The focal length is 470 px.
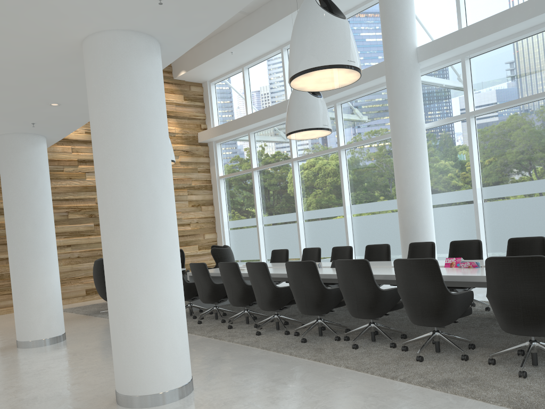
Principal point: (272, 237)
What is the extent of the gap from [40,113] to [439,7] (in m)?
7.53

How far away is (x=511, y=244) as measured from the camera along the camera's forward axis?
243 inches

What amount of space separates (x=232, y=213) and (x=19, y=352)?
8568 millimetres

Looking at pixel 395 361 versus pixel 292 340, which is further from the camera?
pixel 292 340

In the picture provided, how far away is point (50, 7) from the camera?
3408 millimetres

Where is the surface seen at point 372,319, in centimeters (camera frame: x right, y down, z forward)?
(109, 90, 517)

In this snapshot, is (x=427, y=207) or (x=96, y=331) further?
(x=427, y=207)

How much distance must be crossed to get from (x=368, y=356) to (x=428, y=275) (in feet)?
3.43

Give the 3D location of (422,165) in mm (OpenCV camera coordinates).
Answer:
(2849, -1361, 8943)

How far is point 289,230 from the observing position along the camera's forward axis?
12.8 metres

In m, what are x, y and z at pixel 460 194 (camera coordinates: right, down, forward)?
(3.63, -0.82, 9.13)

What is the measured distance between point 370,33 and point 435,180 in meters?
3.66

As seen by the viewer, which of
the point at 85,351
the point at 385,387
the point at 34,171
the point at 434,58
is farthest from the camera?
the point at 434,58

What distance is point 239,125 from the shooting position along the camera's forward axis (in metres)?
13.1

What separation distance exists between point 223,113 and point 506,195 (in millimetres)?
8809

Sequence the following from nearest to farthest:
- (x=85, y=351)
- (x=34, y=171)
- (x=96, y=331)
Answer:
(x=85, y=351) → (x=34, y=171) → (x=96, y=331)

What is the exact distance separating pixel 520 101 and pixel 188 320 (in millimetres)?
6681

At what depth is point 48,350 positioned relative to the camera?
6505mm

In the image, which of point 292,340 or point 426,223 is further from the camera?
point 426,223

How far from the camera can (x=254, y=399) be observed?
3.83 metres

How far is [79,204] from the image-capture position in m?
12.3

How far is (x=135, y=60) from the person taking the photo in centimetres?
390

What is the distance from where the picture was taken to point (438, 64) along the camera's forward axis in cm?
909
